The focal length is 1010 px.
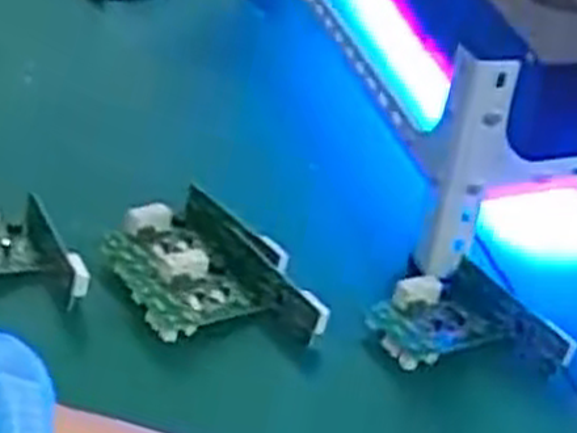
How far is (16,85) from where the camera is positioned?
4.173 feet

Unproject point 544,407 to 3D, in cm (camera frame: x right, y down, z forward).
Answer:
(16.5, 12.4, 66.1)

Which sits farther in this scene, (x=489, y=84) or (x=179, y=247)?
(x=179, y=247)

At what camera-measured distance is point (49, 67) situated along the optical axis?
1.24m

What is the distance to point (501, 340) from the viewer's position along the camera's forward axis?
0.67 metres

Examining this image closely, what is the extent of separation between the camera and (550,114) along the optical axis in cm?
65.3

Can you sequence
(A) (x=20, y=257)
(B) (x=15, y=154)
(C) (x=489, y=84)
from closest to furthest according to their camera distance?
(C) (x=489, y=84), (A) (x=20, y=257), (B) (x=15, y=154)

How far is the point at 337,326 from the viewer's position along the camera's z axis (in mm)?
667

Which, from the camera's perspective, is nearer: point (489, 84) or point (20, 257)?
point (489, 84)

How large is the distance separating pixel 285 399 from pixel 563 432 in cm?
18.2

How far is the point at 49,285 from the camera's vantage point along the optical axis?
0.69 meters

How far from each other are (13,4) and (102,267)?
0.65 metres

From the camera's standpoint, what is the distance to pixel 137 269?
69.8cm

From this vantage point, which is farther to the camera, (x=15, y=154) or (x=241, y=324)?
(x=15, y=154)

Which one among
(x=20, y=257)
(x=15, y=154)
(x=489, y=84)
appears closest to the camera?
(x=489, y=84)

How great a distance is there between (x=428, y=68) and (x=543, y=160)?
1.106 feet

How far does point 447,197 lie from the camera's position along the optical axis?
2.313ft

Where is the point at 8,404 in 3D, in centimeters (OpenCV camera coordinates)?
(-10.5, 7.1, 37.1)

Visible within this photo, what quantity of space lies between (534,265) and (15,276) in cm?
37.3

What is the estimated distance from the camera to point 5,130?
128.2cm

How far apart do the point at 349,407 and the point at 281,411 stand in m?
0.05

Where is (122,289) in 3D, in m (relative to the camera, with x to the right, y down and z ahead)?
(-0.116, 0.051, 0.696)

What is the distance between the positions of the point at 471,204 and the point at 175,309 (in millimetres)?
210
